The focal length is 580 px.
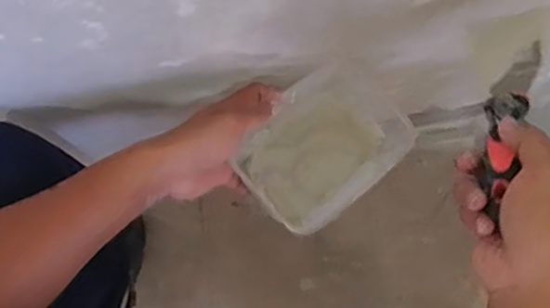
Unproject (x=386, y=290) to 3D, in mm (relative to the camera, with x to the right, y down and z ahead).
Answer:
(195, 241, 1021)

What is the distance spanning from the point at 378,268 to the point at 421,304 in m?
0.09

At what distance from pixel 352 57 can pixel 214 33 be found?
0.17m

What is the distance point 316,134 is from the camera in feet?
2.06

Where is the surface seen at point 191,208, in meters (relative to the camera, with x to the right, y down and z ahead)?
(-0.151, 0.098, 1.053)

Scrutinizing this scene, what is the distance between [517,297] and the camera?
0.37 meters

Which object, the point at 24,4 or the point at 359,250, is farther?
the point at 359,250

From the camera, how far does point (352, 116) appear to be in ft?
2.06

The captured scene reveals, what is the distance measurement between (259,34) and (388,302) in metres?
0.65

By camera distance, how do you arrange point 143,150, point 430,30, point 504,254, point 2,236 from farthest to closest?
point 430,30, point 143,150, point 2,236, point 504,254

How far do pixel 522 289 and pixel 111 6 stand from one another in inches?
13.43

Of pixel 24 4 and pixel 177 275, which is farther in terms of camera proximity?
pixel 177 275

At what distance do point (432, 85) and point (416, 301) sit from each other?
437 mm

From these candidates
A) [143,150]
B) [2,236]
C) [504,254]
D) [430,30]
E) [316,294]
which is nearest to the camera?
[504,254]

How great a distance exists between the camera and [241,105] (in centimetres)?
54.1

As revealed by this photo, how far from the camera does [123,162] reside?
0.50 meters

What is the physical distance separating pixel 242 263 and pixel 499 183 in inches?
27.92

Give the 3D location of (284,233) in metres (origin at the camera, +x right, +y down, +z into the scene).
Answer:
(0.018, 0.145, 1.060)

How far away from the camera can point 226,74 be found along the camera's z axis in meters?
0.60

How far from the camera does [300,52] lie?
22.59 inches

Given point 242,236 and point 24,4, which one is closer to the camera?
point 24,4

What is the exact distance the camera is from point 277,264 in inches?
41.42

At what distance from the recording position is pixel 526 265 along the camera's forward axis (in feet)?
1.21
